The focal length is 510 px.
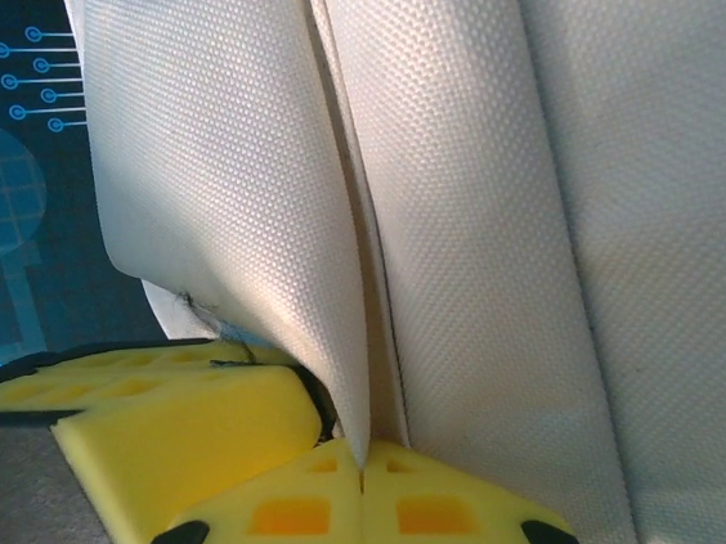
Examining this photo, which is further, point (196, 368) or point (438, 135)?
point (196, 368)

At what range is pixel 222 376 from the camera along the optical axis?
0.087m

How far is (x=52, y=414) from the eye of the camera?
80 mm

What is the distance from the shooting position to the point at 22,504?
0.075m

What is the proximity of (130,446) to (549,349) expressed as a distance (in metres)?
0.066

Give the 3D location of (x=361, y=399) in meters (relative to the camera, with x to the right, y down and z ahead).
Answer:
(0.000, 0.021, 0.085)

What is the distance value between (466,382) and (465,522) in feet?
0.082

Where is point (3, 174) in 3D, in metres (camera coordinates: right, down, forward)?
(-0.464, -0.126, 0.638)

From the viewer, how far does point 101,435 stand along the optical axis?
0.237 ft

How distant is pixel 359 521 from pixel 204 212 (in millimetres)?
59

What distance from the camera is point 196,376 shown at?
90 mm

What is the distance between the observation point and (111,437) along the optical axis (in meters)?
0.073

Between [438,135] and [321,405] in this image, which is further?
[321,405]

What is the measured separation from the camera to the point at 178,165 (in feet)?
0.305

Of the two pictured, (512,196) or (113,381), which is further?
(113,381)

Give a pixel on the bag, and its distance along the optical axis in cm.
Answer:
(457, 221), 7.6 cm

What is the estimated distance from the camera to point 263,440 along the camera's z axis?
0.281 feet

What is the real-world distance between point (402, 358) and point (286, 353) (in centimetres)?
2.2
